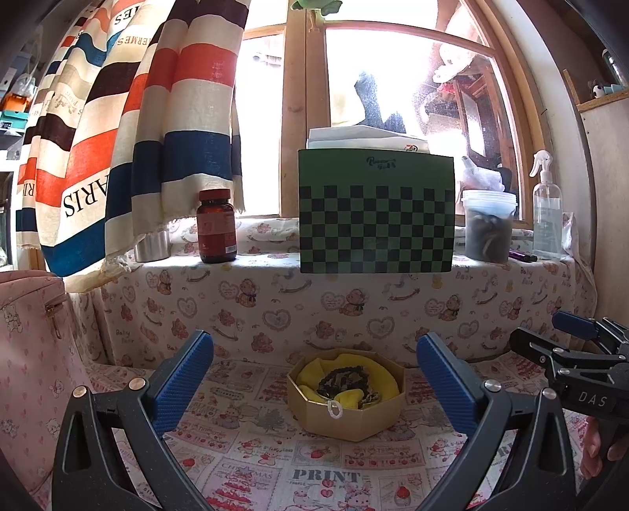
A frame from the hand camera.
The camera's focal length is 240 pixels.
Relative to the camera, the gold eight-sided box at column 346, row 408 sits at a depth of 17.3 cm.
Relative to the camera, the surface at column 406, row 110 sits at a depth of 70.0 cm.
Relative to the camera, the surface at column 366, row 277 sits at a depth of 27.7 cm.
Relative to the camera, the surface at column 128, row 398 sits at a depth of 5.1 cm.
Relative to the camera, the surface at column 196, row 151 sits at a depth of 26.0 cm.
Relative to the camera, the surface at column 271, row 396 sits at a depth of 25.3 cm.
